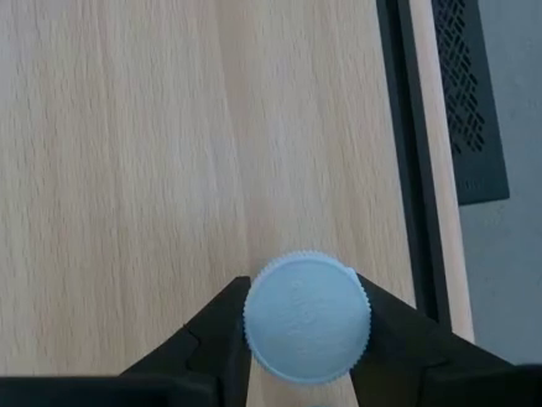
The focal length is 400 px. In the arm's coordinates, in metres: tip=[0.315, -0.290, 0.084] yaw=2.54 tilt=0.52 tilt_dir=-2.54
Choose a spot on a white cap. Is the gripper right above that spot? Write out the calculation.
White cap: at (306, 303)
Where the gripper would land: (290, 292)
Gap right in the picture ~ -0.004 m
Gap up in the picture ~ -0.001 m
Picture right, in the arm's axes = (cos(yaw), sin(yaw)) = (cos(2.54), sin(2.54)) = (-0.824, 0.566)
Picture up, in the arm's axes = (-sin(yaw), cos(yaw)) = (-0.566, -0.824)
Move = gap right * picture right + gap up * picture up = -0.004 * (-0.824, 0.566) + (-0.001) * (-0.566, -0.824) = (0.004, -0.001) m
New position = tip + move = (0.315, -0.290) + (0.004, -0.001) = (0.319, -0.291) m
Length of the move = sqrt(0.004**2 + (-0.001)**2) = 0.004 m
Lined up (within 0.02 m)? 0.004 < 0.02, so yes
